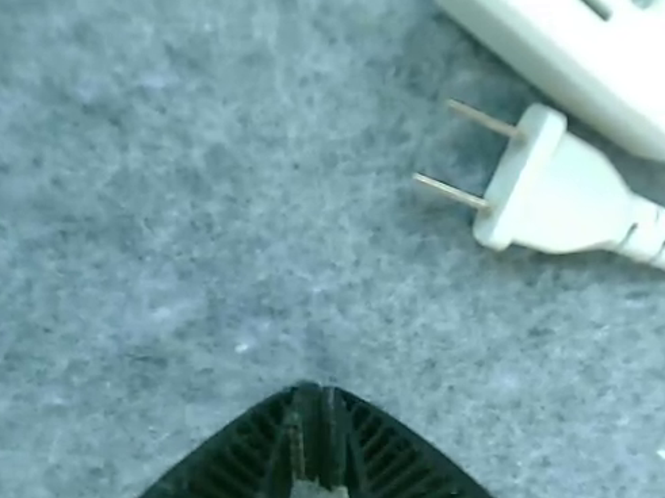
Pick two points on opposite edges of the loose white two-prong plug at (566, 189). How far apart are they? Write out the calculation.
Real size ≈ 1.9 cm
Edge pixels: (521, 246), (597, 151)
Size in the image = √((597 - 521)² + (246 - 151)²) = 122 px
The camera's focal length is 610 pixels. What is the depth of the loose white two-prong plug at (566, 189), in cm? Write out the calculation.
Depth = focal length × real size / size in the image = 610 × 1.9 / 122 = 9.5 cm
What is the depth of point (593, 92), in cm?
9.0
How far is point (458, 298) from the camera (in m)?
0.116
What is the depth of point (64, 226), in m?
0.110
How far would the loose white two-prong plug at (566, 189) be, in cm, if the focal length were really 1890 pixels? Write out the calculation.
Depth = focal length × real size / size in the image = 1890 × 1.9 / 122 = 29.4 cm
